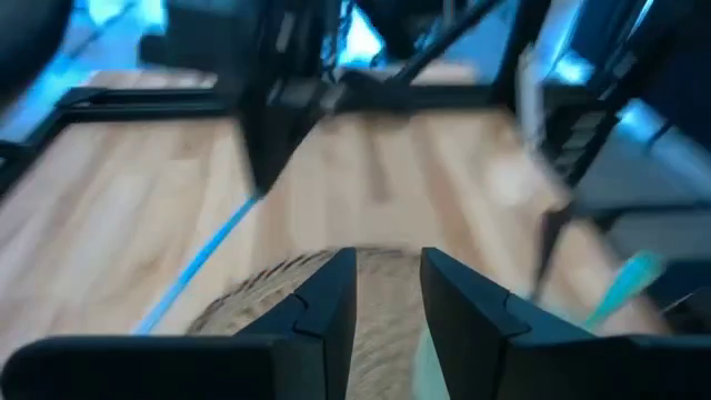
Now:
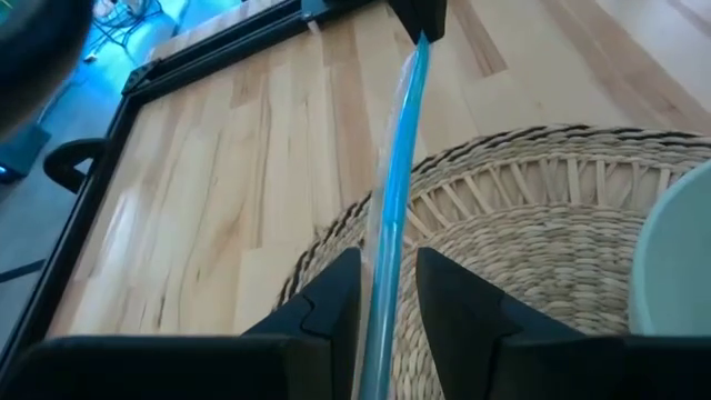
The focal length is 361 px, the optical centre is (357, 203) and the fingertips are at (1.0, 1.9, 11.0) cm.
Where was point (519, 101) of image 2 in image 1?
[392, 228]
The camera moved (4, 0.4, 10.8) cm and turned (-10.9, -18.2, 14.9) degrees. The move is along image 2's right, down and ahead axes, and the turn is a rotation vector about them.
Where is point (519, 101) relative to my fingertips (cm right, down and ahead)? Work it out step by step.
Same point in image 1: (392, 228)
Lens distortion: small
Corrected for the turn = (392, 228) rotated by (10.9, 18.2, -14.9) degrees = (512, 132)
Shift in y = 132 - 101 = 31 px
Pixels from centre = 132 - 203 = -71 px
Depth = (focal length × move down - pixels from centre × move ahead) / shift = (361 × 0.4 - (-71) × 10.8) / 31 = (144.4 - (-766.8)) / 31 = 911.2 / 31 = 29.4 cm
Right of the camera = (x - centre x) × depth / focal length = (519 - 357) × 29.4 / 361 = 13.2 cm
Down from the camera = (y - centre y) × depth / focal length = (101 - 203) × 29.4 / 361 = -8.3 cm
From the fingertips = (right, down, depth) - fingertips = (13.2, -8.3, 29.4) - (1.0, 1.9, 11.0) = (12.2, -10.2, 18.4) cm
Would the fingertips close on that exact spot? no
